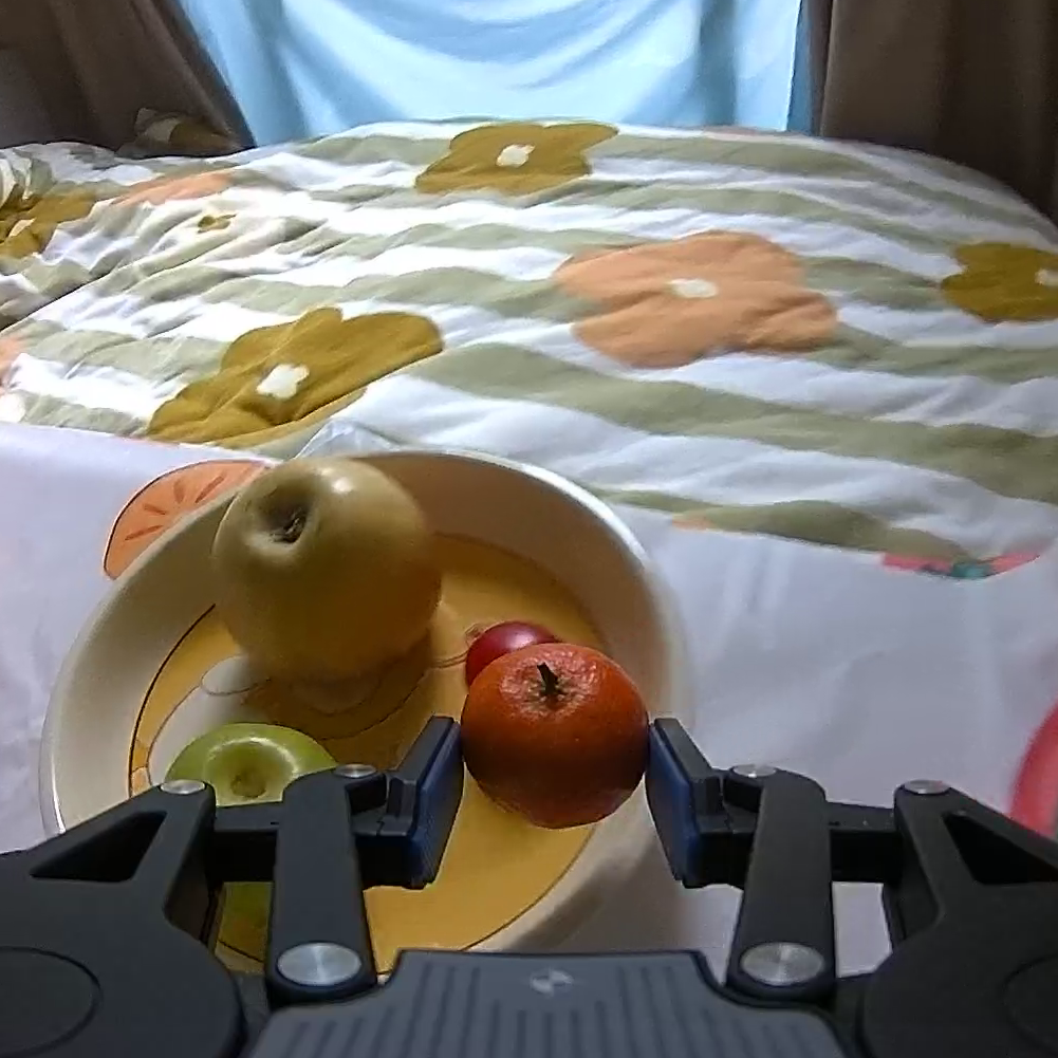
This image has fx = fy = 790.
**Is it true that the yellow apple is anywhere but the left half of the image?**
no

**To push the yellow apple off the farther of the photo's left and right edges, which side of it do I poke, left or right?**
left

